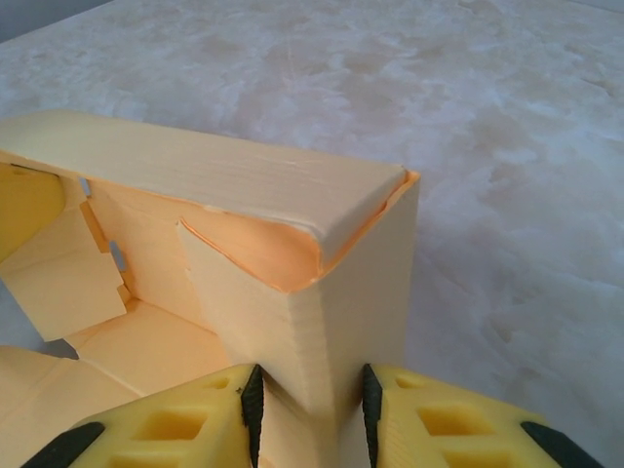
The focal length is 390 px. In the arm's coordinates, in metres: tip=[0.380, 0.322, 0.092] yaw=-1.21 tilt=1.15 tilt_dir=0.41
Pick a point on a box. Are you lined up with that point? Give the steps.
Box: pixel (331, 292)
Where the gripper would land if lowered vertically: (314, 382)
Gap right in the picture ≈ 0.006 m
Gap up in the picture ≈ 0.005 m
Picture right, in the arm's axes = (cos(yaw), sin(yaw)) = (cos(-1.21), sin(-1.21)) = (0.353, -0.936)
Picture up, in the arm's axes = (-sin(yaw), cos(yaw)) = (0.936, 0.353)
Move = gap right × picture right + gap up × picture up = 0.006 × (0.353, -0.936) + 0.005 × (0.936, 0.353) = (0.007, -0.004) m
Target = tip + move = (0.380, 0.322) + (0.007, -0.004) = (0.387, 0.318) m
Distance to move = √(0.007² + (-0.004)²) = 0.008 m
Lined up (within 0.02 m)? 0.008 < 0.02, so yes
